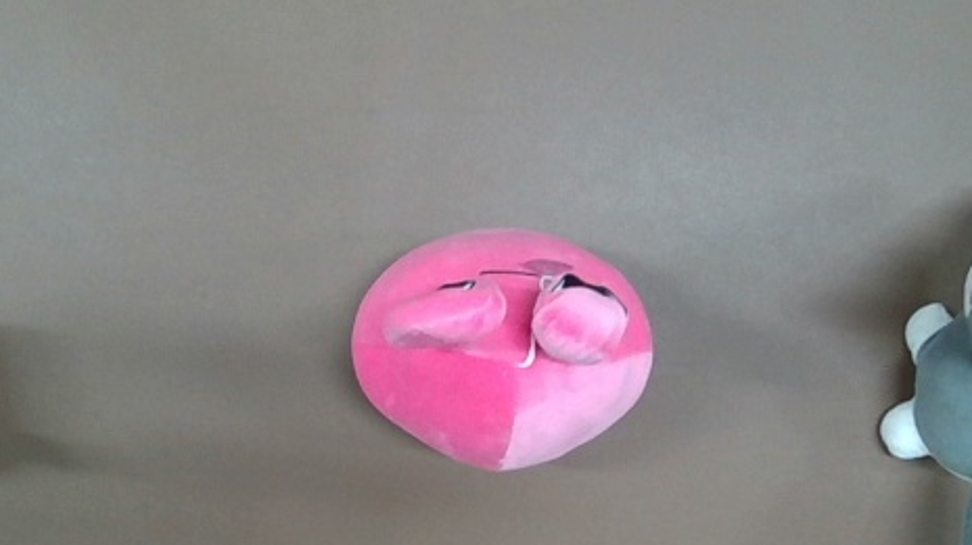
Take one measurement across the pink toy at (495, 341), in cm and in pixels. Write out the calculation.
Actual span ~ 17.6 cm
Endpoints: (382, 273), (621, 416)
Span in pixels = sqrt((621 - 382)**2 + (416 - 273)**2) = 279 px
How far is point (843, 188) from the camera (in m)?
0.565
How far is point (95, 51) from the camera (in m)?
0.571
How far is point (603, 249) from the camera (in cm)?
57.7
